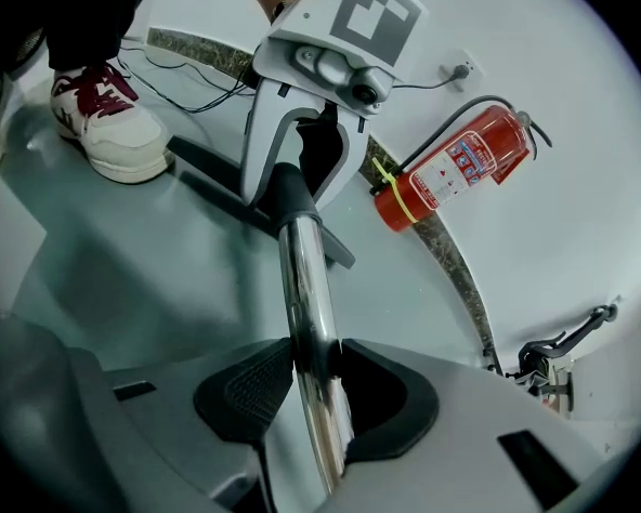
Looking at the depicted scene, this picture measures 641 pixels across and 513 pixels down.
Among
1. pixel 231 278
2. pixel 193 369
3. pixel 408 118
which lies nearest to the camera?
pixel 193 369

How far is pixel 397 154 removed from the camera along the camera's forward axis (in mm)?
413

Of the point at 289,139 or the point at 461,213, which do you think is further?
the point at 461,213

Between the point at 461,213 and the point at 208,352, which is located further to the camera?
the point at 461,213

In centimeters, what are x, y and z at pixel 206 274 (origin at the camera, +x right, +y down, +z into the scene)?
(-11.8, 1.8, 14.8)

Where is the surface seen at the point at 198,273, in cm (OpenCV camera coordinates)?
(-12.5, 1.7, 14.4)

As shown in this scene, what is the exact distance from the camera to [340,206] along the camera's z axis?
339 mm

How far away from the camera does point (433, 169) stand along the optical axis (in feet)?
1.024

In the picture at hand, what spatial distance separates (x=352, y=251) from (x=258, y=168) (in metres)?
0.228

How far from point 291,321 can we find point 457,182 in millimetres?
435

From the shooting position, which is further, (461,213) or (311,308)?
(461,213)

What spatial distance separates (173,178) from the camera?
0.156m

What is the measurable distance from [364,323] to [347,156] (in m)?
0.234

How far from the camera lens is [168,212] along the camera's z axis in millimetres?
142

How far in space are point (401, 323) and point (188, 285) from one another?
1.188ft

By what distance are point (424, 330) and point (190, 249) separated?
0.500m

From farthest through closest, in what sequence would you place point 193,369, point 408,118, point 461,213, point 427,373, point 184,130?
point 461,213, point 408,118, point 427,373, point 184,130, point 193,369

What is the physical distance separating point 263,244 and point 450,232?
63.7 cm

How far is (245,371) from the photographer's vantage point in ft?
0.193

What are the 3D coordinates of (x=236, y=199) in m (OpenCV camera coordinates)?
(-0.113, -0.077, 0.201)

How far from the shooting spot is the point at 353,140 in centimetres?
12.7

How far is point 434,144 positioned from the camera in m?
0.334

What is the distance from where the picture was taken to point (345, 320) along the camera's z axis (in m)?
0.230
